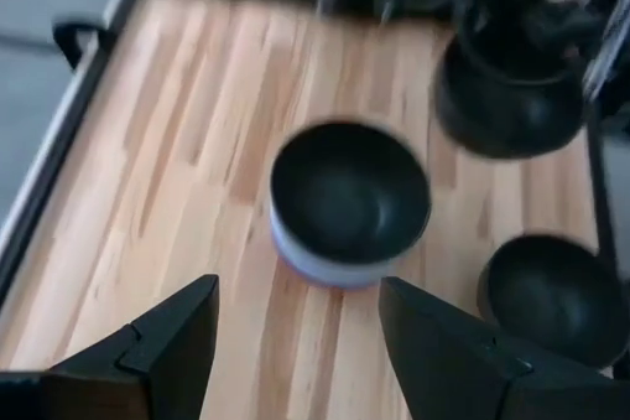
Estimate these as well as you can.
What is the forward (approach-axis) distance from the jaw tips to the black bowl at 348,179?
294 millimeters forward.
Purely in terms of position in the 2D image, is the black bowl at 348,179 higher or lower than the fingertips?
Higher.
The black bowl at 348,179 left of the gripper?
no
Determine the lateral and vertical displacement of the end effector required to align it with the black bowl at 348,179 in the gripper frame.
66 millimeters right, 36 millimeters down.
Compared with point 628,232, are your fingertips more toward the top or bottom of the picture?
Bottom.
